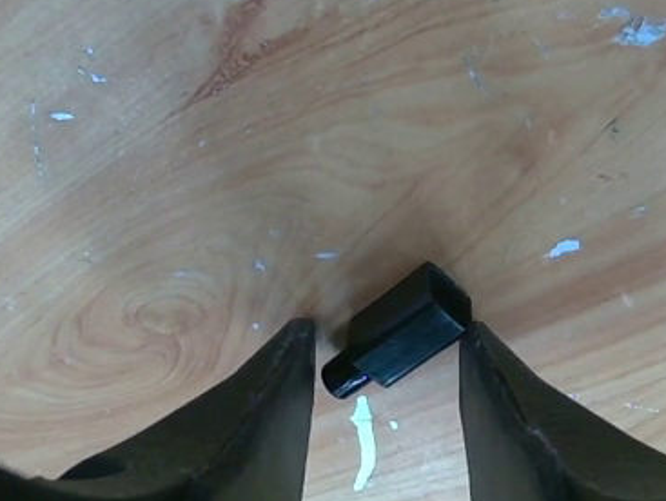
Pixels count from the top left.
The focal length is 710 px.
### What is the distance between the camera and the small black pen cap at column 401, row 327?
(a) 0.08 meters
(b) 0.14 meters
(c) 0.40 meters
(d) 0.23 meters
b

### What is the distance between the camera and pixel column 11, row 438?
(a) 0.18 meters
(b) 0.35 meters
a

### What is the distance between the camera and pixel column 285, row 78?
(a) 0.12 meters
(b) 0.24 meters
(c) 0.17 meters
a

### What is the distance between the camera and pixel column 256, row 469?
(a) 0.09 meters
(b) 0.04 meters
a

